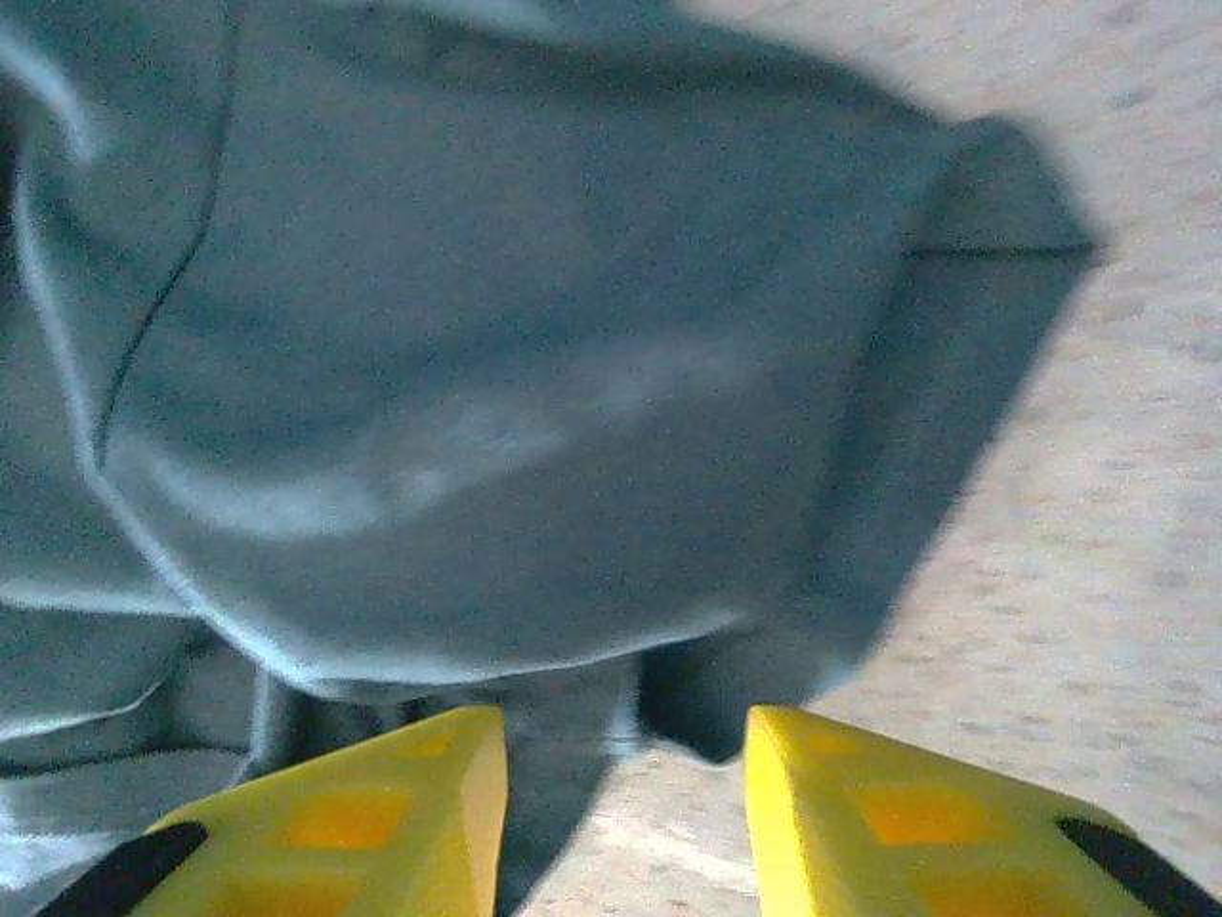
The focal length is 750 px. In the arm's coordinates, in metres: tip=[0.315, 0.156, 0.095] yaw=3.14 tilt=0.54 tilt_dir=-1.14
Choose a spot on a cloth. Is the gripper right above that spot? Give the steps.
Cloth: at (548, 362)
Going straight down, the gripper lands at: (699, 641)
Offset right in the image ~ -0.026 m
Offset up in the image ~ 0.057 m
Image right, in the arm's axes = (cos(yaw), sin(yaw)) = (cos(3.14), sin(3.14)) = (-1.000, 0.002)
Image up, in the arm's axes = (-sin(yaw), cos(yaw)) = (-0.002, -1.000)
Move = offset right * image right + offset up * image up = -0.026 * (-1.000, 0.002) + 0.057 * (-0.002, -1.000) = (0.026, -0.057) m
New position = tip + move = (0.315, 0.156) + (0.026, -0.057) = (0.341, 0.099) m
Length of the move = sqrt(0.026**2 + (-0.057)**2) = 0.063 m
Lined up (within 0.02 m)? 0.063 >= 0.02, so no
